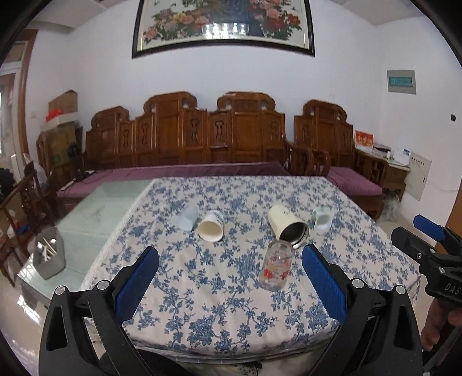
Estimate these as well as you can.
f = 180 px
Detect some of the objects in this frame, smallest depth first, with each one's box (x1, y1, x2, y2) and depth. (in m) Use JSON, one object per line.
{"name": "clear glass jar", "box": [259, 240, 294, 291], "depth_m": 0.316}
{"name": "white paper cup", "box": [268, 204, 309, 248], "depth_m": 0.434}
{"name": "white paper cup", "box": [198, 210, 224, 242], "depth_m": 0.487}
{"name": "white paper cup", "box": [312, 207, 334, 232], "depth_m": 0.523}
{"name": "purple seat cushion", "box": [57, 161, 290, 198], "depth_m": 1.060}
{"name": "purple seat cushion", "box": [327, 167, 382, 197], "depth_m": 1.142}
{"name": "wooden sofa", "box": [295, 100, 389, 220], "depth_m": 1.482}
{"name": "wooden sofa", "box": [51, 92, 315, 210], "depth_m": 1.507}

